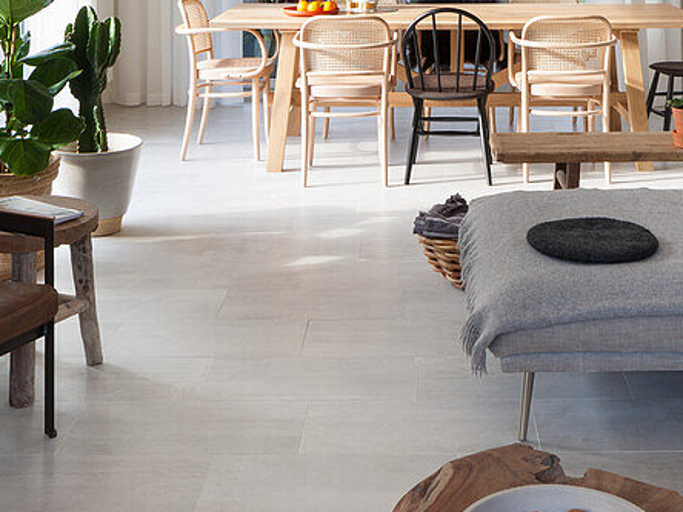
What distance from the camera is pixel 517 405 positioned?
3.55m

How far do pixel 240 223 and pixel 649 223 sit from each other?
2.44m

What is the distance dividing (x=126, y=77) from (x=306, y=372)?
6002mm

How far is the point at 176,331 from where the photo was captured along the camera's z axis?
425 centimetres

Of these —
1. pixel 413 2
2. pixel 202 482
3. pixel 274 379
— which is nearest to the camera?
pixel 202 482

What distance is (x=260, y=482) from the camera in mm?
3090

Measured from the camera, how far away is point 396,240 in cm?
542

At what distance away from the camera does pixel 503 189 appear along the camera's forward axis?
652 cm

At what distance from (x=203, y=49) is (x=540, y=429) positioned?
4.65 m

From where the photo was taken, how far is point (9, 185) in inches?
183

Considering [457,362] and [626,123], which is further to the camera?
[626,123]

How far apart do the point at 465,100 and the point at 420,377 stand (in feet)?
9.69

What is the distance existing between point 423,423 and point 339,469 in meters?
0.36

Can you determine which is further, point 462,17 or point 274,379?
point 462,17

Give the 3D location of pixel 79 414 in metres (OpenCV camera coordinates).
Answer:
(-0.68, 0.41, 3.54)

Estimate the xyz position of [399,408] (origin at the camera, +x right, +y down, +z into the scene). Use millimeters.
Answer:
(154, 400, 3537)

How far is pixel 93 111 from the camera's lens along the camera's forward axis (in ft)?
17.4

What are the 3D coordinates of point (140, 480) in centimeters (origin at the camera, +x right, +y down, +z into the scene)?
(-46, 51, 311)

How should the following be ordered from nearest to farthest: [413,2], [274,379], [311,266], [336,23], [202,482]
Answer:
[202,482], [274,379], [311,266], [336,23], [413,2]

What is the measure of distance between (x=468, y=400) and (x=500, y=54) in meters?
5.03

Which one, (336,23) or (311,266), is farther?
(336,23)

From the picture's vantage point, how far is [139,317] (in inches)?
173

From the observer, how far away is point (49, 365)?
3354mm
